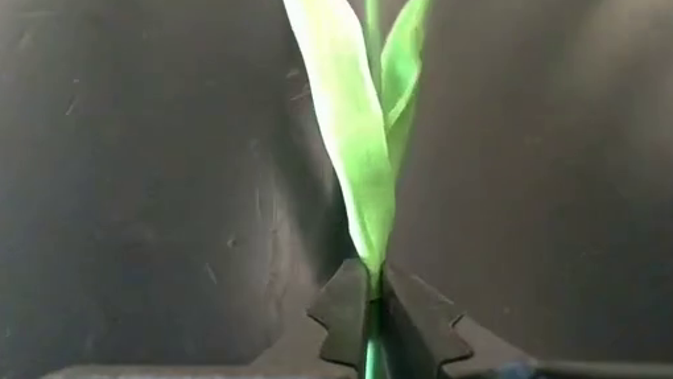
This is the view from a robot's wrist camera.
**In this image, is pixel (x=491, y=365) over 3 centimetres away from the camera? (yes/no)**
yes

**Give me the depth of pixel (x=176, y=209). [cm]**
about 12.9 centimetres

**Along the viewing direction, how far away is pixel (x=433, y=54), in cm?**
about 16.7 centimetres

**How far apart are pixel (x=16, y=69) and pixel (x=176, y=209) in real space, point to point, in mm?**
about 71 millimetres

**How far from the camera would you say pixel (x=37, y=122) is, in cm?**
about 13.3 centimetres

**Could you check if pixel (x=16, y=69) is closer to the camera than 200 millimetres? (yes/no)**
yes

